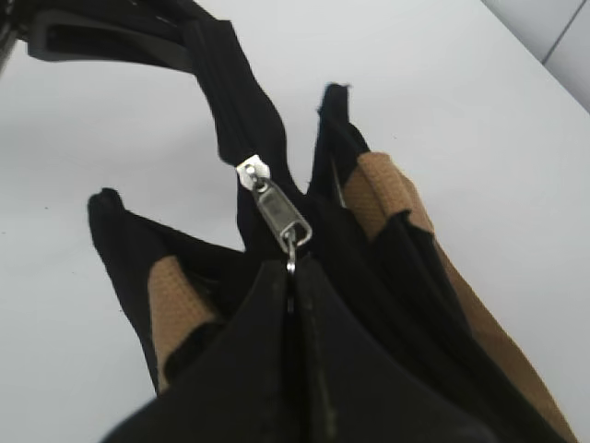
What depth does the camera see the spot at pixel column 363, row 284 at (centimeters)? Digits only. 14.2
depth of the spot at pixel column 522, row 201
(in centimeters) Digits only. 36.3
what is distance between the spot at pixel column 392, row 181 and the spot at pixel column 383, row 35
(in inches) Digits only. 13.3
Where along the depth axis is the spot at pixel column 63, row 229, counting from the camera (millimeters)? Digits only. 358
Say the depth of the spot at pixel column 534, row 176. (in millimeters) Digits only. 374
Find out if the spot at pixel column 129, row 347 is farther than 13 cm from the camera Yes
